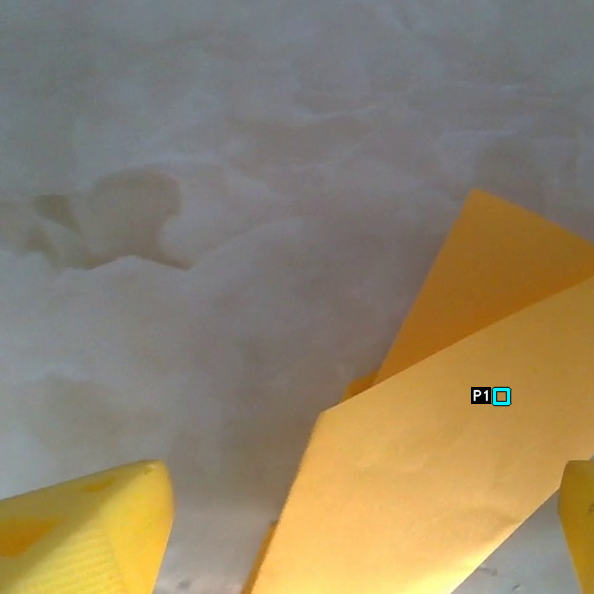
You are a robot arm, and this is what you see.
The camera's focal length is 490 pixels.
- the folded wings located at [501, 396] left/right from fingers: Right by 30 mm
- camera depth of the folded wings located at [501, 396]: 109 mm
